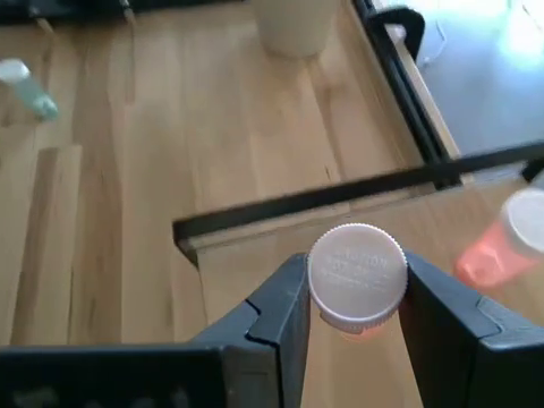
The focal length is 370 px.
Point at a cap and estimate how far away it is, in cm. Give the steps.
Position in the image: (357, 262)
Edges: (334, 228), (381, 322)
Size in the image = √((381 - 334)² + (322 - 228)²) = 105 px
True size ≈ 2.6 cm
Depth = focal length · true size / size in the image = 370 · 2.6 / 105 = 9.2 cm
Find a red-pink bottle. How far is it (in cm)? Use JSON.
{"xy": [532, 234], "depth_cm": 13.8}
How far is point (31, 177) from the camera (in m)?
0.38
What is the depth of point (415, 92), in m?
0.43
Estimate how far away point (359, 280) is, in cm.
9.3
